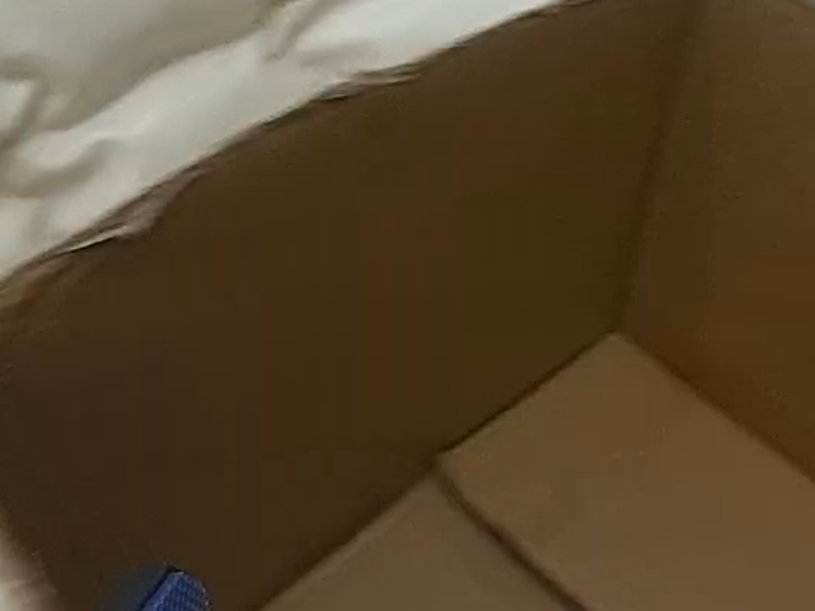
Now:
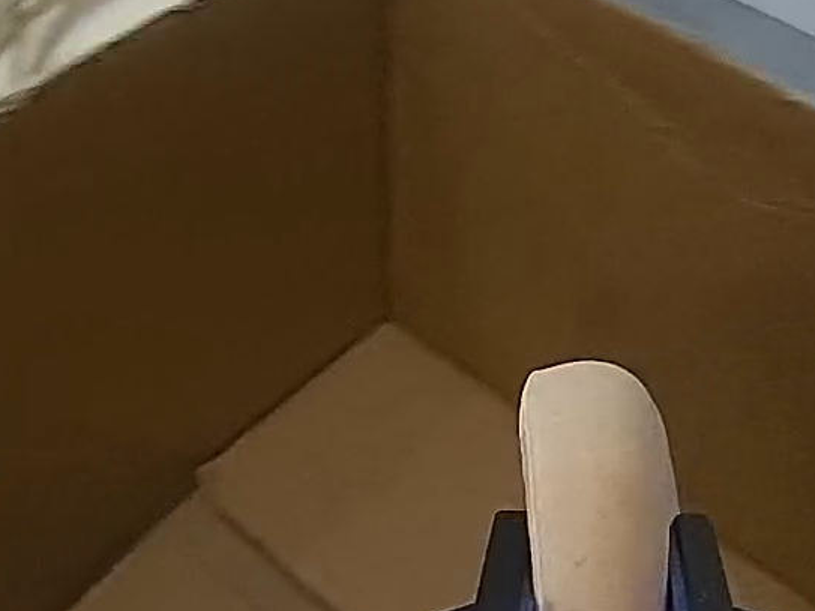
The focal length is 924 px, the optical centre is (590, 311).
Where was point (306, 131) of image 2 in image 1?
[603, 142]
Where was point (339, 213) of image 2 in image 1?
[607, 224]
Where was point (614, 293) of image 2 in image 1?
out of view
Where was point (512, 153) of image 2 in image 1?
[791, 183]
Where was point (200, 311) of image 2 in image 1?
[483, 301]
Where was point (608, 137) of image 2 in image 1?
out of view
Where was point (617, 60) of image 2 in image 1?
out of view
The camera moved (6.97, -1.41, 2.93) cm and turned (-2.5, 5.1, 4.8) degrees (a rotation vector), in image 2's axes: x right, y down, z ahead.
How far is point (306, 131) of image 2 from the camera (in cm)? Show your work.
Same point in image 1: (603, 142)
Lens distortion: too large to triangulate
Depth ≈ 31.5 cm
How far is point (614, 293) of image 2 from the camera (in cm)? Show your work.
Same point in image 1: out of view, so can't triangulate
Depth ≈ 33.7 cm
